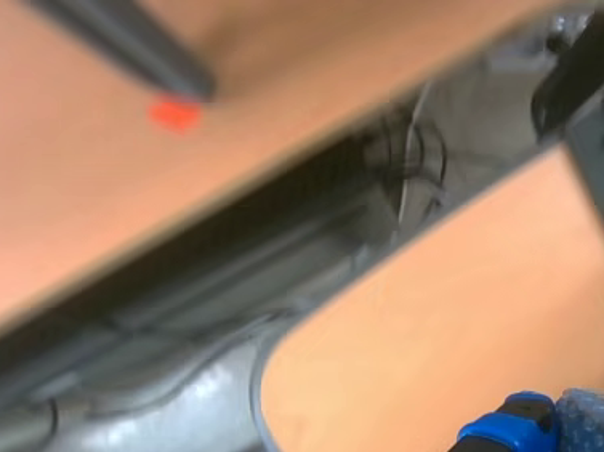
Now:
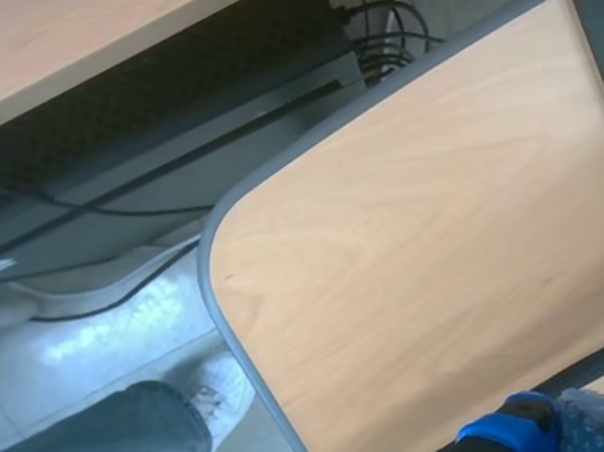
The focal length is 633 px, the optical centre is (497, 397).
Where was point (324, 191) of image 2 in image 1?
[360, 324]
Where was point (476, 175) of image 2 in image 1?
[493, 303]
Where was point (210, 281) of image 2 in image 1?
[260, 405]
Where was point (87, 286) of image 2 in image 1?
[136, 385]
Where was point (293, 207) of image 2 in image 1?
[333, 339]
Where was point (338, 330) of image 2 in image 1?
[375, 444]
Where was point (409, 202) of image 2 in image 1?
[434, 329]
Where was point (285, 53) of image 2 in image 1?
[321, 190]
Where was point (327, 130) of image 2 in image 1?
[361, 273]
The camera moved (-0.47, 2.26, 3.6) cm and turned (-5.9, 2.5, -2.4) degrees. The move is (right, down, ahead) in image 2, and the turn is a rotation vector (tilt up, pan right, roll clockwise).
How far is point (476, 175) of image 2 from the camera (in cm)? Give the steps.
Match in image 1: (493, 303)
Lens distortion: small
With the camera's turn undone = (493, 303) rotated by (5.9, -2.5, 2.4) degrees = (470, 234)
Shift in y = 234 − 175 = 59 px
Pixels from centre = 234 − 397 = -163 px
Depth = (focal length × move down − pixels from centre × move ahead) / shift = (633 × 2.26 − (-163) × 3.6) / 59 = (1430.58 − (-586.8)) / 59 = 2017.38 / 59 = 34.2 cm
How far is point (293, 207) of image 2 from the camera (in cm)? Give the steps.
Match in image 1: (333, 339)
Lens distortion: small
With the camera's turn undone = (333, 339) rotated by (5.9, -2.5, 2.4) degrees = (304, 264)
Shift in y = 264 − 207 = 57 px
Pixels from centre = 264 − 397 = -133 px
Depth = (focal length × move down − pixels from centre × move ahead) / shift = (633 × 2.26 − (-133) × 3.6) / 57 = (1430.58 − (-478.8)) / 57 = 1909.38 / 57 = 33.5 cm
